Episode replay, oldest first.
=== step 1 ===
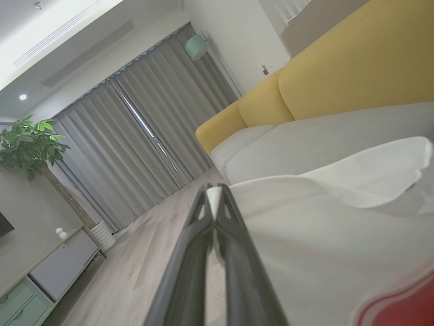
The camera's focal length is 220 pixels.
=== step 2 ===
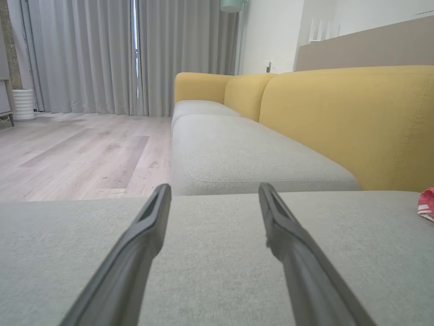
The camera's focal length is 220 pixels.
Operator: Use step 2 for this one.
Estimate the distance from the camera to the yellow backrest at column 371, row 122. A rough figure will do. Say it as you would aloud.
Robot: two feet
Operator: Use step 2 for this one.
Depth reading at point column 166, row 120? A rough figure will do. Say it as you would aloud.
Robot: ten feet
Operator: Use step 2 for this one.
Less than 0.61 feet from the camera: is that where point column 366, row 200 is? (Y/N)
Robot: N
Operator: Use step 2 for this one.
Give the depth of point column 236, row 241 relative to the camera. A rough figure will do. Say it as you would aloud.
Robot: one foot
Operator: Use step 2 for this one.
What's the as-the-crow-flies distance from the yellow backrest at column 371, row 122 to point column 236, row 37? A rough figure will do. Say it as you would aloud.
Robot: eleven feet
